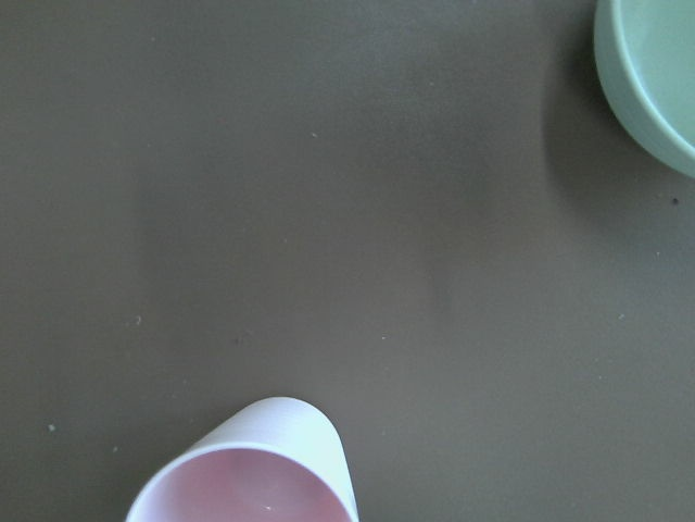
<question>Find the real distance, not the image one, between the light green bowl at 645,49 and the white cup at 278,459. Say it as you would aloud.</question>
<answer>ten inches</answer>
